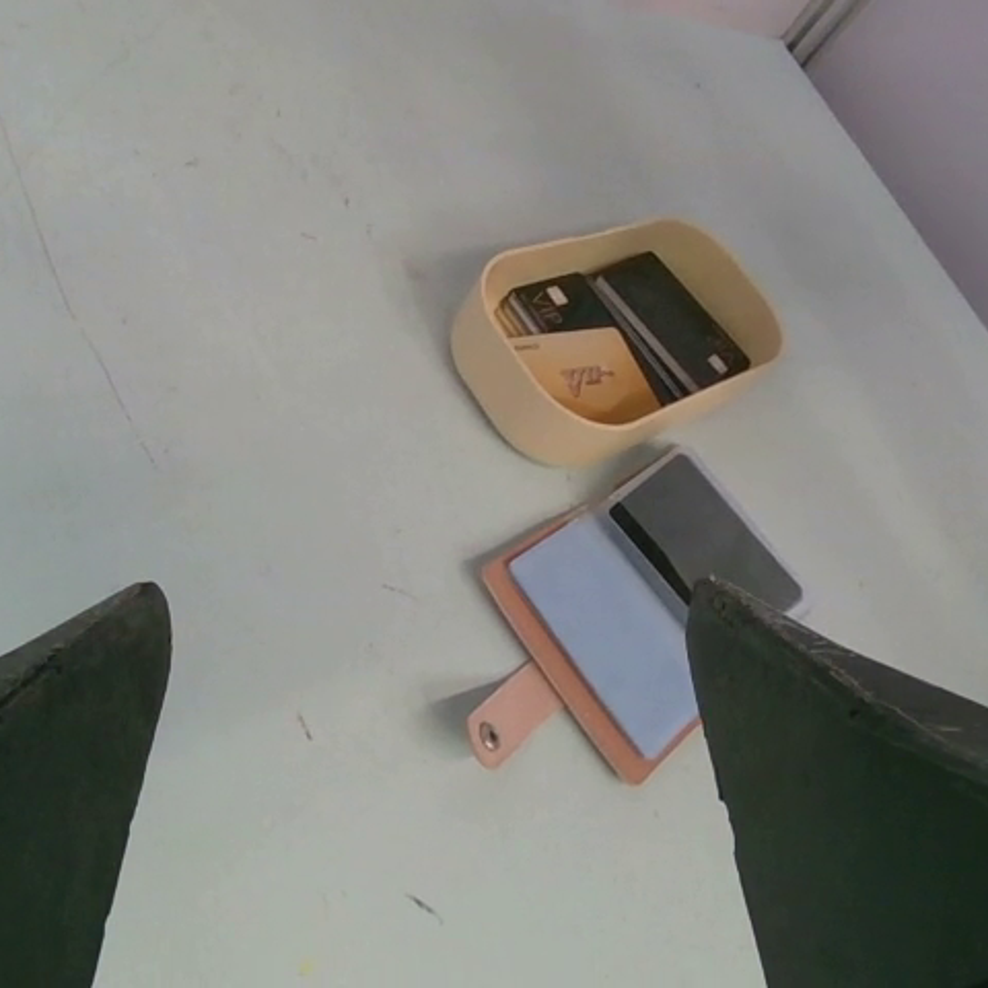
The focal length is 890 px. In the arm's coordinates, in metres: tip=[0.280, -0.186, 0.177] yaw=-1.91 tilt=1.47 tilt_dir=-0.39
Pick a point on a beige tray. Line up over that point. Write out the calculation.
Beige tray: pixel (556, 437)
Spot straight below the gripper: (214, 823)
Gap right in the image ≈ 0.121 m
Gap up in the image ≈ 0.167 m
Image right, in the arm's axes = (cos(yaw), sin(yaw)) = (cos(-1.91), sin(-1.91)) = (-0.333, -0.943)
Image up, in the arm's axes = (-sin(yaw), cos(yaw)) = (0.943, -0.333)
Move = gap right * image right + gap up * image up = 0.121 * (-0.333, -0.943) + 0.167 * (0.943, -0.333) = (0.117, -0.170) m
Goal = tip + move = (0.280, -0.186) + (0.117, -0.170) = (0.397, -0.356) m
Distance to move = sqrt(0.117^2 + (-0.170)^2) = 0.206 m
Lined up before moving (within 0.02 m)? 0.206 >= 0.02, so no
